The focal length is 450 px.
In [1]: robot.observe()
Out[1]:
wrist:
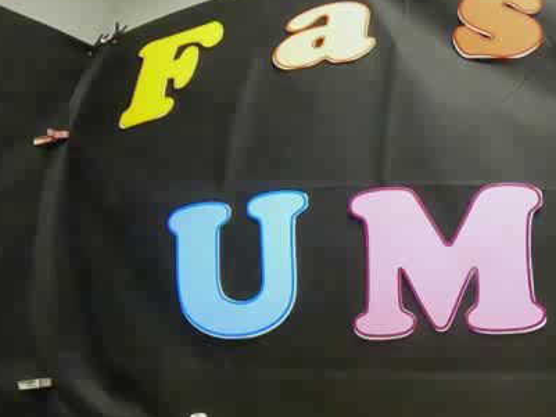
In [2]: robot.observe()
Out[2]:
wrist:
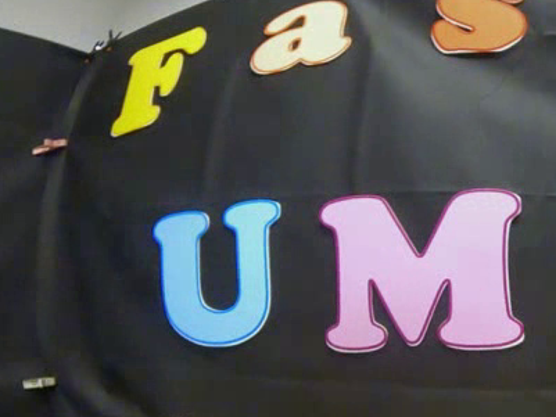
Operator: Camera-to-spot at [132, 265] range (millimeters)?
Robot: Approx. 1148 mm
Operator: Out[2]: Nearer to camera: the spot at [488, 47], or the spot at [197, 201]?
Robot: The spot at [488, 47]
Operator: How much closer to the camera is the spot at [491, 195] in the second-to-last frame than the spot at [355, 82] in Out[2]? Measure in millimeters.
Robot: 144 mm
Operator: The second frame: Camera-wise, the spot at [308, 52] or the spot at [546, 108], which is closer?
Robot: The spot at [546, 108]
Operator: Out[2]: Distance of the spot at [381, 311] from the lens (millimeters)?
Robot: Approx. 797 mm
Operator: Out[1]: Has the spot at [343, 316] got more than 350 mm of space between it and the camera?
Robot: Yes
